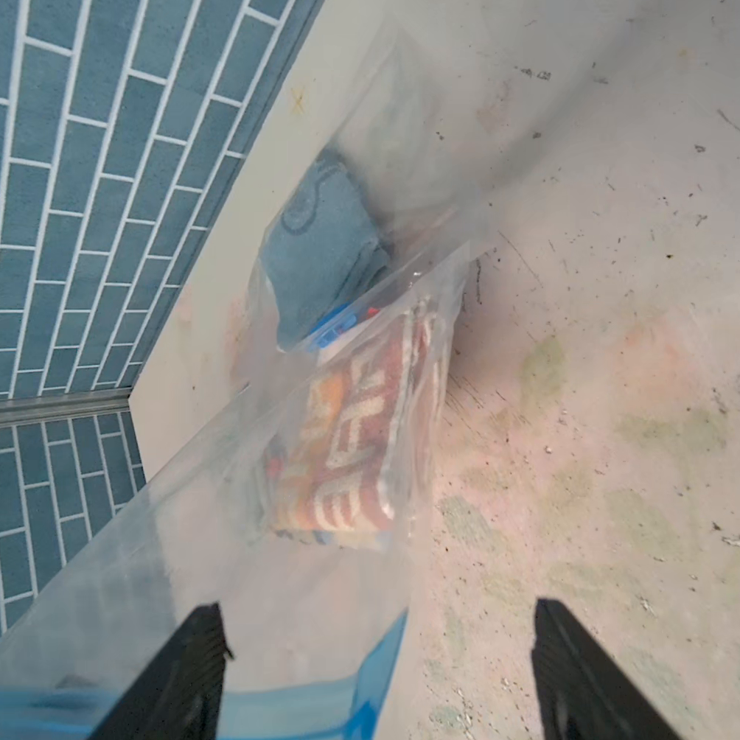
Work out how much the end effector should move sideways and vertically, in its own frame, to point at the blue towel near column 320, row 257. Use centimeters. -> 4.2 cm to the left / 4.9 cm down
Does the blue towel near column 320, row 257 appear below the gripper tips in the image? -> no
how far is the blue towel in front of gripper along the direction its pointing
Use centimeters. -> approximately 36.4 cm
